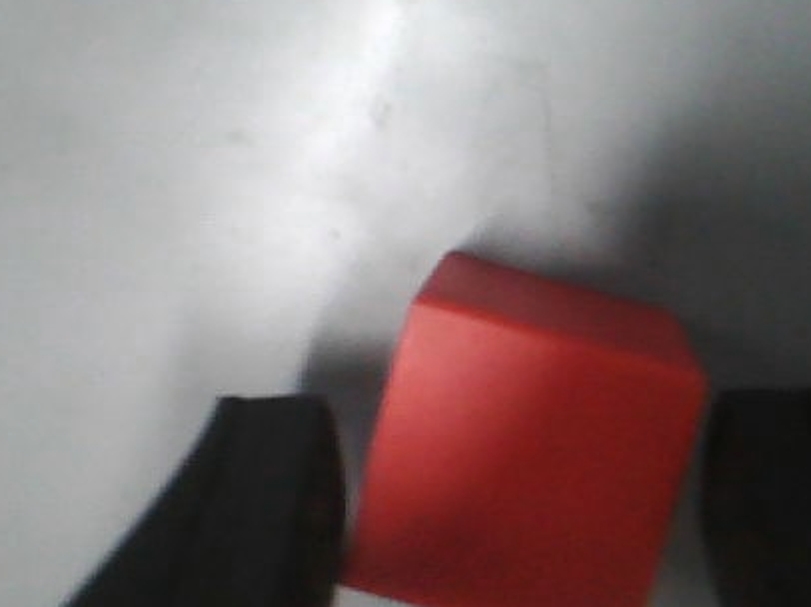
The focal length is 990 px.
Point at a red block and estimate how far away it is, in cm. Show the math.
Pixel: (544, 402)
Edges: (379, 413), (676, 495)
Apparent size = sqrt((676 - 379)**2 + (495 - 413)**2) = 308 px
Actual size ~ 3.5 cm
Depth = focal length * actual size / apparent size = 990 * 3.5 / 308 = 11.2 cm
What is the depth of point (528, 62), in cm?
15.4
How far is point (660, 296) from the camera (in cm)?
15.5
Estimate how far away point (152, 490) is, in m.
0.17
